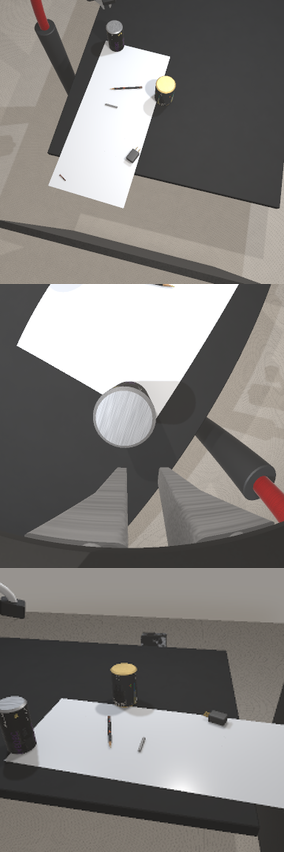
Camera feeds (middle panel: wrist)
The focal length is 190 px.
### Work out how far the can located at 125,415 is from the surface at 36,385. (Unit: inches) Answer in a sentence.
It's about 8.3 in.

### Is the surface at 143,288 farther from the camera than the can located at 125,415, or is it the other way around? Answer in a sentence.
That would be the surface at 143,288.

### Find the distance between the surface at 158,514 and the camera. (Unit: inches) Tell me briefly.
56.6 in or so.

